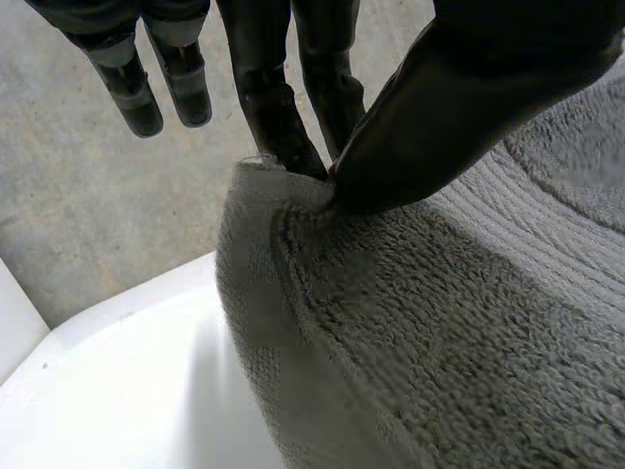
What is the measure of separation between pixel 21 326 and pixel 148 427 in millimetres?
334

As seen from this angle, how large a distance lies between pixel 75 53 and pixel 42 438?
0.410m

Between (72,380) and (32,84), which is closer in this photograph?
(72,380)

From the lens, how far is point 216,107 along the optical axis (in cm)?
49.7

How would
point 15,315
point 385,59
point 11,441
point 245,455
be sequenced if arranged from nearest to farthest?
point 245,455, point 11,441, point 15,315, point 385,59

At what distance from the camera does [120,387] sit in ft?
0.853

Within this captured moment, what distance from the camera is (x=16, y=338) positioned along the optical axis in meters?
0.419

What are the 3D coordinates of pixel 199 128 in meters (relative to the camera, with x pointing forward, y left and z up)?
(0.498, 0.143, 0.134)

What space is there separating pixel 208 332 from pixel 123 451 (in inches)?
3.98

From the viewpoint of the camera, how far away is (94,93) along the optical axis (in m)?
0.464

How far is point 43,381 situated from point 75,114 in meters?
0.304

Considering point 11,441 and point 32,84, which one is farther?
point 32,84

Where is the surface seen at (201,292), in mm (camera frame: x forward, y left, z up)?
(379, 107, -56)

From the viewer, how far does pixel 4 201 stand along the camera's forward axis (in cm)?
46.5

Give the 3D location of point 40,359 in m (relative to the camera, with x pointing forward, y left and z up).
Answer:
(0.391, 0.274, -0.126)

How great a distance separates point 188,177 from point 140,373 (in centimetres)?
29.6

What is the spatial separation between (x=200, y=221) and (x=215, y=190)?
0.046 m

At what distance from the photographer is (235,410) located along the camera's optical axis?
0.629ft

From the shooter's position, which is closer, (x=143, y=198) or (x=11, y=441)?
(x=11, y=441)

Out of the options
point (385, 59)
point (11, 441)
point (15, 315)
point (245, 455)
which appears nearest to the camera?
point (245, 455)

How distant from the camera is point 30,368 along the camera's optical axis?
0.377 metres

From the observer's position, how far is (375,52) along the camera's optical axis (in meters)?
0.530

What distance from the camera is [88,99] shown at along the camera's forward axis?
0.464 meters
